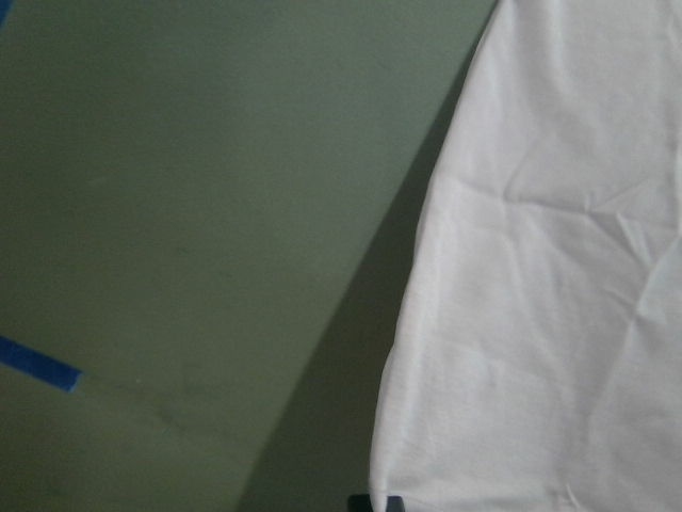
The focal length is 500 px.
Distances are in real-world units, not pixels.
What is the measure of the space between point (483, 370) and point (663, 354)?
3.03 inches

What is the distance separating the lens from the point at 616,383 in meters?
0.21

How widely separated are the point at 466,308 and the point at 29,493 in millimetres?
195

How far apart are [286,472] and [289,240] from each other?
0.313 feet

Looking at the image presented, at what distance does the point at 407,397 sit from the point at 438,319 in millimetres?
34

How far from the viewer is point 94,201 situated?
0.667 ft

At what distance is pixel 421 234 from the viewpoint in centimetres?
20.7

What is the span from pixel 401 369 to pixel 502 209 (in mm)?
79

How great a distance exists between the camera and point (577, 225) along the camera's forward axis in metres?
0.21

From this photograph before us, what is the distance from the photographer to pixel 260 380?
0.670 ft

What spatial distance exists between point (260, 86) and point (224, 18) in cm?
3.2

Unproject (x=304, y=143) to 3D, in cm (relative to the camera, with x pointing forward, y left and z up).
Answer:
(20.6, 1.5, 4.8)

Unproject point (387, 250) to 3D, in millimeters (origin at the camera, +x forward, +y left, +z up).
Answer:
(206, -19, 4)

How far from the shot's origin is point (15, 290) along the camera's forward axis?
20.2cm

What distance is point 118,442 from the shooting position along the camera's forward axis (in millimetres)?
202

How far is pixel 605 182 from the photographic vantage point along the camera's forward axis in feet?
0.68

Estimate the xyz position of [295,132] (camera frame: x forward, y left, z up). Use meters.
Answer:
(0.206, 0.019, 0.052)

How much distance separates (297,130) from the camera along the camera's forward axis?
0.675 ft
